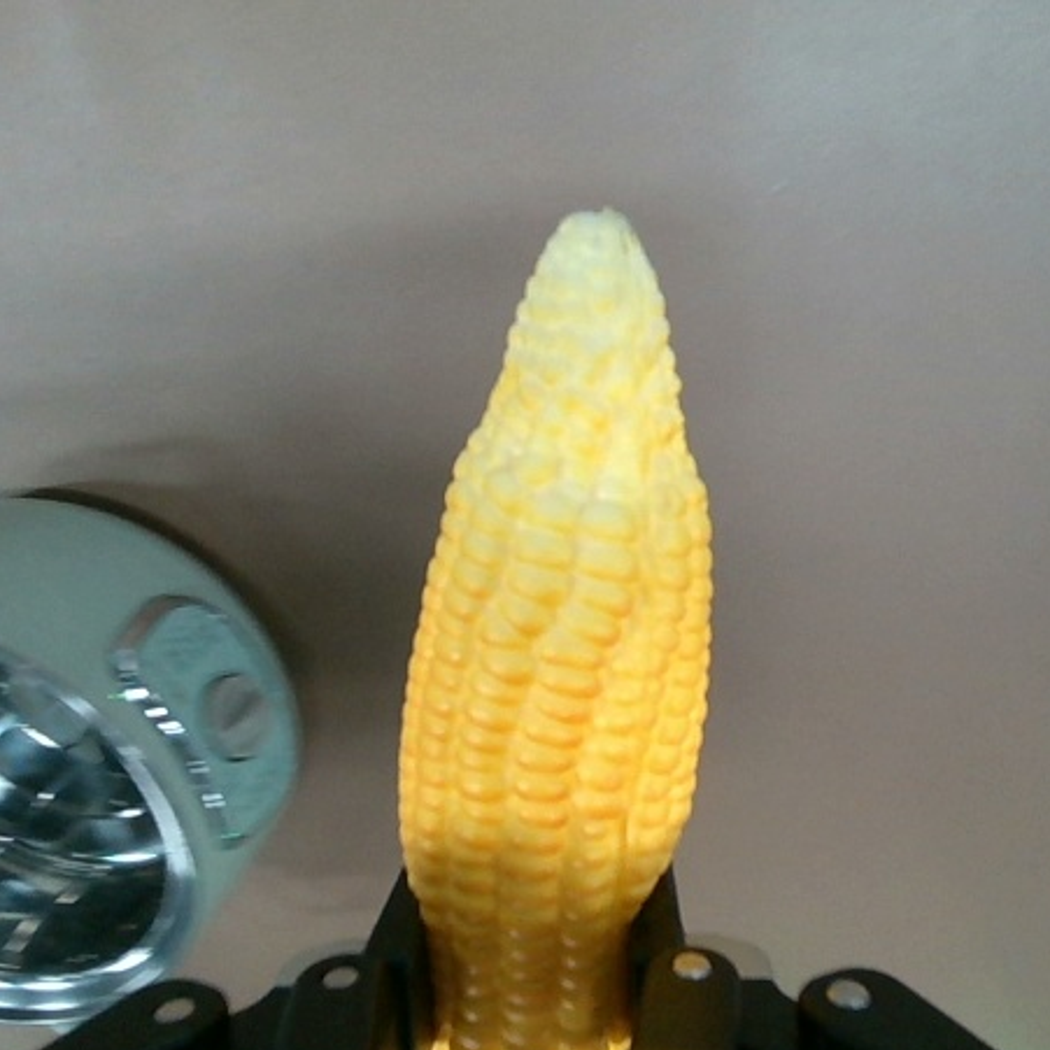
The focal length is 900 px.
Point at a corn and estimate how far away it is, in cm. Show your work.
Location: (555, 708)
Opposite edges: (412, 656), (705, 679)
Span in pixels = sqrt((705 - 412)**2 + (679 - 656)**2) = 294 px
True span ~ 4.1 cm
Distance from the camera = focal length * true span / span in pixels = 900 * 4.1 / 294 = 12.6 cm
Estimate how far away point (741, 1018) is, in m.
0.11
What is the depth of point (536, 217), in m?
0.39
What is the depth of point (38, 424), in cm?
46.0
